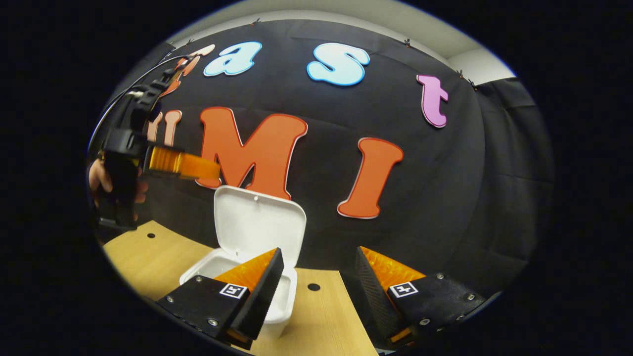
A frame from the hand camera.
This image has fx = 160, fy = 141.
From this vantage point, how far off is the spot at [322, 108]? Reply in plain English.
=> Looking through the camera, the spot at [322, 108] is about 39.3 cm away.
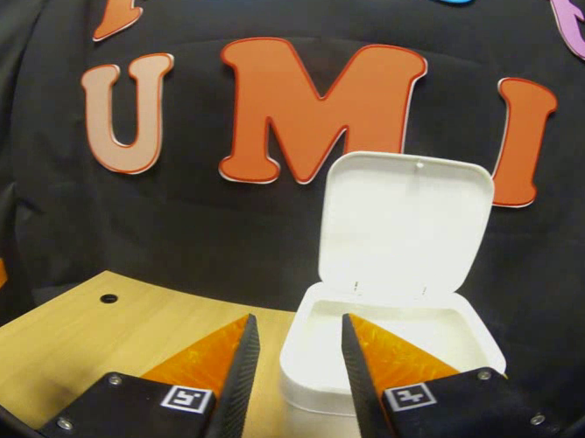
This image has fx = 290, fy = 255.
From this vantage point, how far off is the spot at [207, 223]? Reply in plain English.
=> Looking through the camera, the spot at [207, 223] is about 56.5 cm away.
